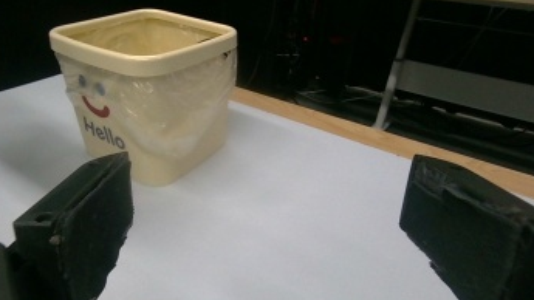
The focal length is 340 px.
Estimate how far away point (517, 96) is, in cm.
157.9
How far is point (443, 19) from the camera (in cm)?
160.9
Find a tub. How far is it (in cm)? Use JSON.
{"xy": [146, 96], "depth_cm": 30.9}
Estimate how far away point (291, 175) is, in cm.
40.4
